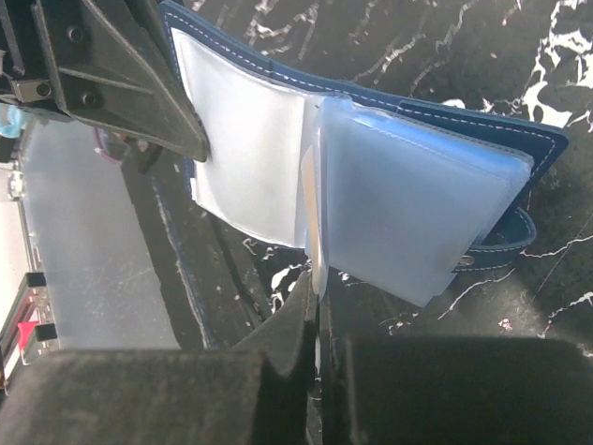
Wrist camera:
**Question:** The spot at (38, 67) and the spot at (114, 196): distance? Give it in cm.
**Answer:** 39.3 cm

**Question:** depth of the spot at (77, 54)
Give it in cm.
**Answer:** 19.4 cm

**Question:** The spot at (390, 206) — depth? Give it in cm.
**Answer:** 13.4 cm

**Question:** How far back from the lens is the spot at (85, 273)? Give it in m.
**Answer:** 0.646 m

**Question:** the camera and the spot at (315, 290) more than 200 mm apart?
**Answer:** nope

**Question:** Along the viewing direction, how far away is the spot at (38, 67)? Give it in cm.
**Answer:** 19.8 cm

